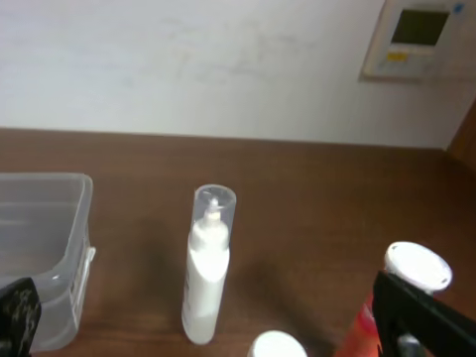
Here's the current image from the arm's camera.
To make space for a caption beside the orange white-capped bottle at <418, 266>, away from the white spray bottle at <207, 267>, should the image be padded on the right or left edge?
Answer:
Right
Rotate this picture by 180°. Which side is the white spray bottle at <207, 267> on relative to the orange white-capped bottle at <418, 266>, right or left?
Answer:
Right
